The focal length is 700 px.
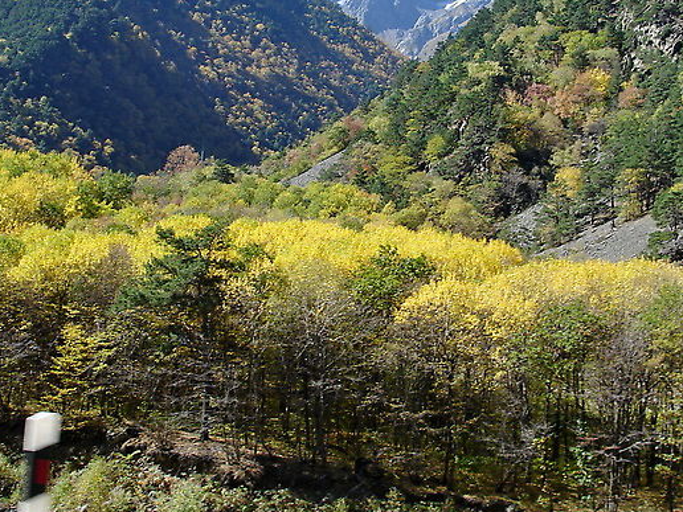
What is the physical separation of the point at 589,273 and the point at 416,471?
11048mm

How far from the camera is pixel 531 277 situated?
26.3 metres

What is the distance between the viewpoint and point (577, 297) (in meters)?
24.7

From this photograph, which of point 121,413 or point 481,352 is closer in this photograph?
point 481,352

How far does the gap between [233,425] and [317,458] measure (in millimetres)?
3255

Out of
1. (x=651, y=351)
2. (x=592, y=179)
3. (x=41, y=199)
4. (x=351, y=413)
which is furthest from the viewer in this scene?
(x=592, y=179)

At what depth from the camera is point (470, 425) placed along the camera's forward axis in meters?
24.5

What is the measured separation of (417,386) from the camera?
82.8 ft

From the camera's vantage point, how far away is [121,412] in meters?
29.6

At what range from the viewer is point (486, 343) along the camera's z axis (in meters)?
23.6

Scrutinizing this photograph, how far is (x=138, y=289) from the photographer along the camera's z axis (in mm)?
25963

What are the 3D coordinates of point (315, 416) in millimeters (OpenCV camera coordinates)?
(-922, 5930, 26345)

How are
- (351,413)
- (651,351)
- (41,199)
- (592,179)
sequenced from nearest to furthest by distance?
(651,351) → (351,413) → (41,199) → (592,179)

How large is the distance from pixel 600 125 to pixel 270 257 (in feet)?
193

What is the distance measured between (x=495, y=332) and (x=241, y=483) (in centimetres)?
1008

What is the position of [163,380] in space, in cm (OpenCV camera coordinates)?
(-693, 487, 2823)

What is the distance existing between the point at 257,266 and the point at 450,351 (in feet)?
28.9

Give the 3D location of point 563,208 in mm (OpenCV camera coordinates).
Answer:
(20740, -4442, 64318)

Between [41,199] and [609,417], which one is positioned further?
[41,199]

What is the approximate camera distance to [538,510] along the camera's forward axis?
22.3 meters

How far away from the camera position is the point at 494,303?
23.9 m

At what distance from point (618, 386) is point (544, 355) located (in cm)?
251
